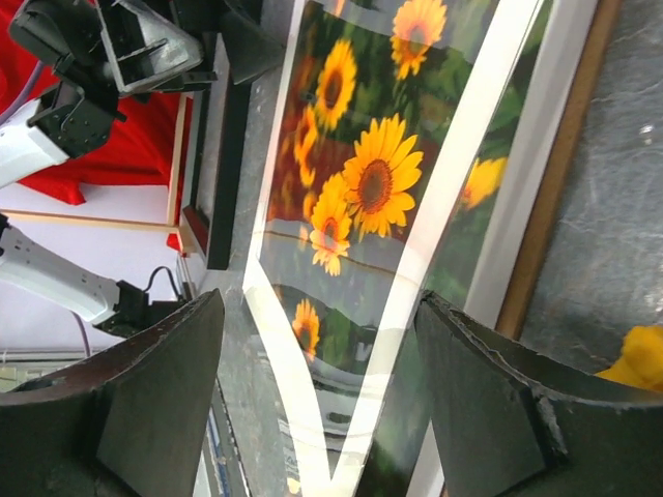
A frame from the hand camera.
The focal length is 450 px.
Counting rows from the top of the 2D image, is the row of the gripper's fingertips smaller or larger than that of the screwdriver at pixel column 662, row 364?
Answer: smaller
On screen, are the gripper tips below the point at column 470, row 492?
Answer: no
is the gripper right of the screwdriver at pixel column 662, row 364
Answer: no
